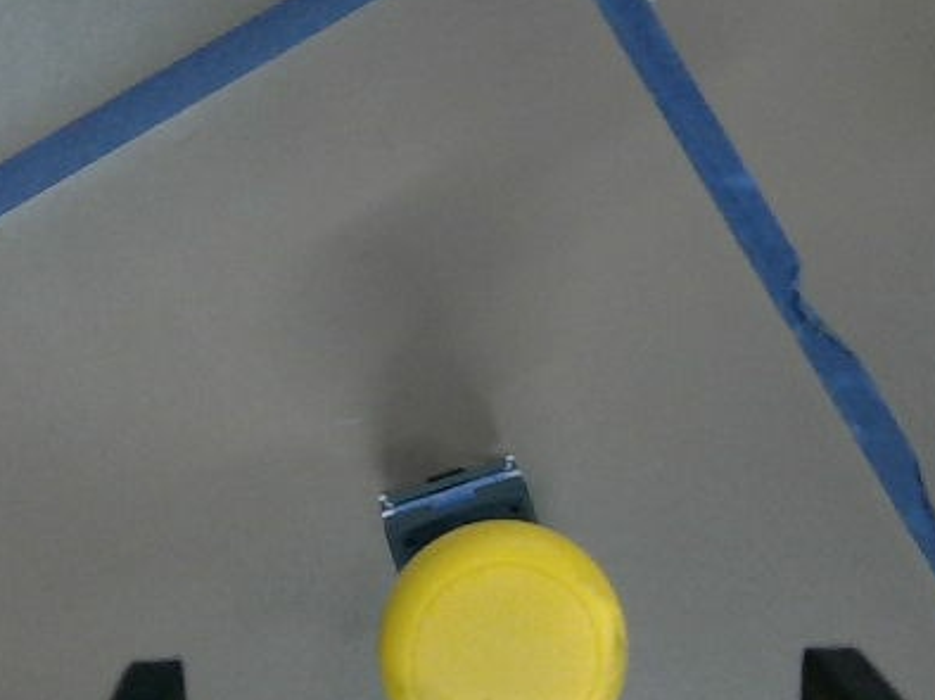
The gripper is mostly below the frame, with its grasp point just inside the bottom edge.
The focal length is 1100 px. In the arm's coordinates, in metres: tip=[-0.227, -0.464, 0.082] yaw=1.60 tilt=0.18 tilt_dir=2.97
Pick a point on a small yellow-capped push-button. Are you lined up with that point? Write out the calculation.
Small yellow-capped push-button: at (504, 637)
Spot straight below the gripper: (480, 669)
Offset right in the image ≈ 0.003 m
Offset up in the image ≈ 0.005 m
Image right, in the arm's axes = (cos(yaw), sin(yaw)) = (cos(1.60), sin(1.60)) = (-0.029, 1.000)
Image up, in the arm's axes = (-sin(yaw), cos(yaw)) = (-1.000, -0.029)
Move = offset right * image right + offset up * image up = 0.003 * (-0.029, 1.000) + 0.005 * (-1.000, -0.029) = (-0.005, 0.003) m
New position = tip + move = (-0.227, -0.464) + (-0.005, 0.003) = (-0.232, -0.461) m
Distance to move = sqrt((-0.005)^2 + 0.003^2) = 0.006 m
Lined up (within 0.02 m)? 0.006 < 0.02, so yes
